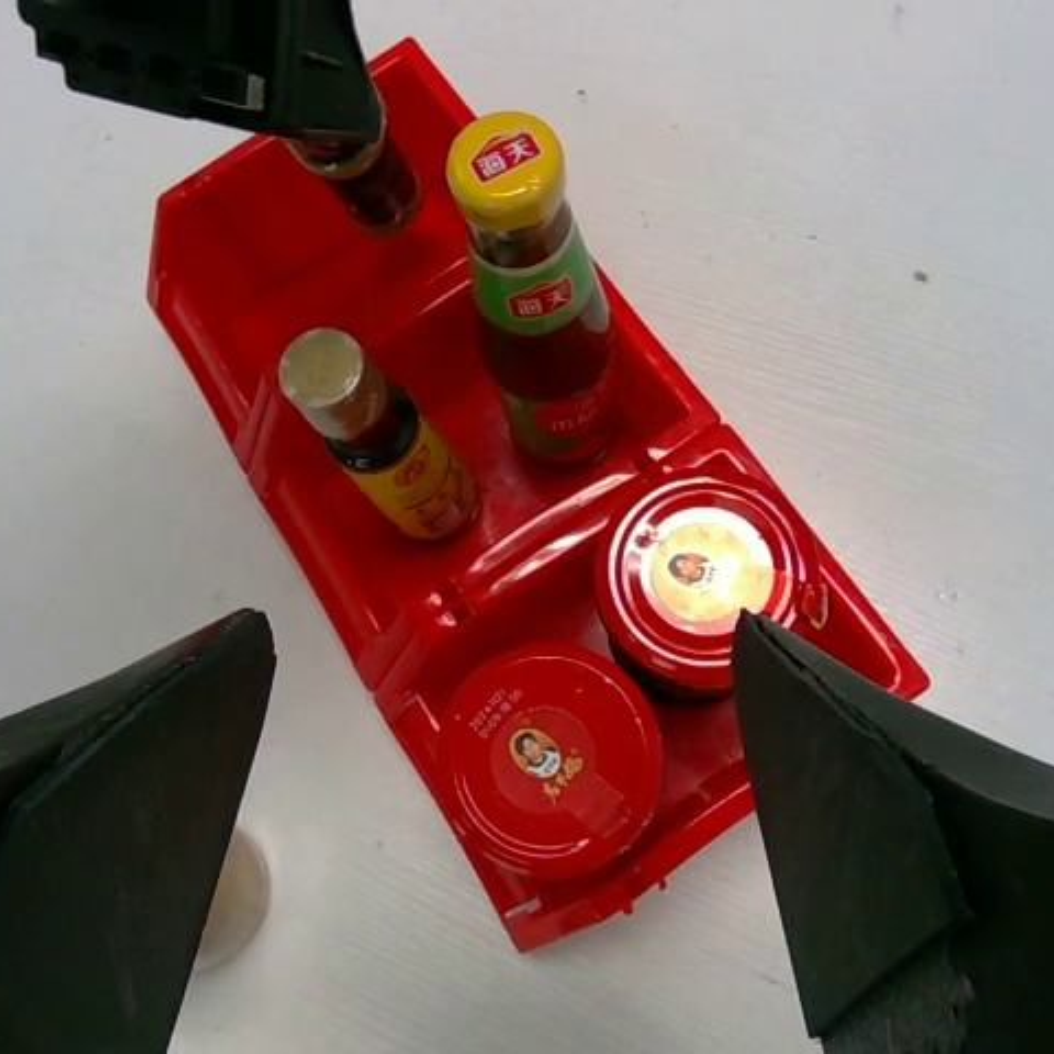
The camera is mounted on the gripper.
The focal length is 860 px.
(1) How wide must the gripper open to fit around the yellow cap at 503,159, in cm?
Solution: About 3cm.
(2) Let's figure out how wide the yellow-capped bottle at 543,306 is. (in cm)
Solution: Probably around 4cm.
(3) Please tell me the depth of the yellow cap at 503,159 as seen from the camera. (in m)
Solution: The yellow cap at 503,159 sits about 0.24m away.
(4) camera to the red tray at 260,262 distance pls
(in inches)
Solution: 18in, roughly.
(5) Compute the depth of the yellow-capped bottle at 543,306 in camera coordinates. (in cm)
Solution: I'd say 28cm.
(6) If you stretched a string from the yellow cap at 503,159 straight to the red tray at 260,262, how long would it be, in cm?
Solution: Best guess: 25cm.
